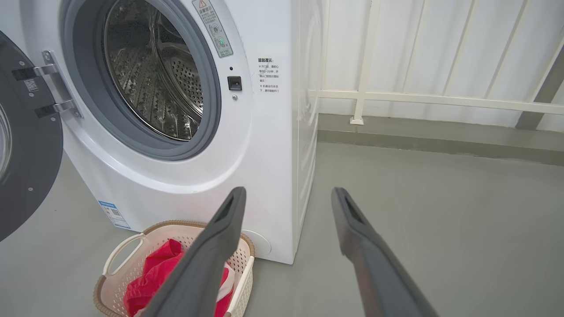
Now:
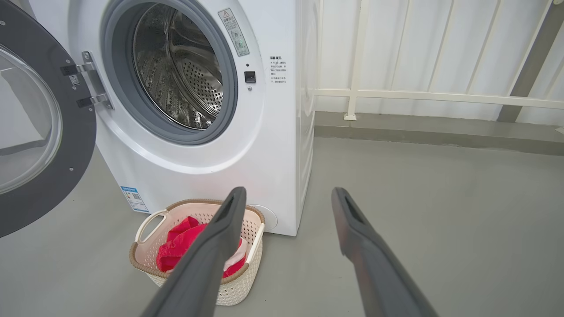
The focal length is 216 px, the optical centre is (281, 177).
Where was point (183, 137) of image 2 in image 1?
[162, 151]
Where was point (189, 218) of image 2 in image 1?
[171, 241]
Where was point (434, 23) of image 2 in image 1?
[452, 20]
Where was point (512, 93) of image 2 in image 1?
[535, 99]
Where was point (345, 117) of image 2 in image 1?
[351, 121]
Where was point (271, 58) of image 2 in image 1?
[260, 60]
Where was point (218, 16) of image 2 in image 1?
[193, 6]
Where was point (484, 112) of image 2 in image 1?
[502, 118]
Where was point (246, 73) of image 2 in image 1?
[229, 78]
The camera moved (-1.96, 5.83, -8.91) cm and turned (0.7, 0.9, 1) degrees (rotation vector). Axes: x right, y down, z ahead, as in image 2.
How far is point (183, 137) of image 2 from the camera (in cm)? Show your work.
Same point in image 1: (162, 151)
Lens distortion: small
With the camera's turn undone = (162, 151) rotated by (-0.7, -0.9, -1) degrees = (157, 156)
Shift in x = 157 - 183 = -26 px
Pixels from centre = 157 - 281 = -124 px
Depth = (focal length · move right - pixels from centre · move ahead) / shift = (216 · (-1.96) - (-124) · (-8.91)) / (-26) = (-423.36 - 1104.84) / (-26) = -1528.2 / (-26) = 58.8 cm
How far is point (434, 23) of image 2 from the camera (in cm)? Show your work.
Same point in image 1: (452, 20)
Lens distortion: too large to triangulate
Depth by eye ≈ 103.3 cm
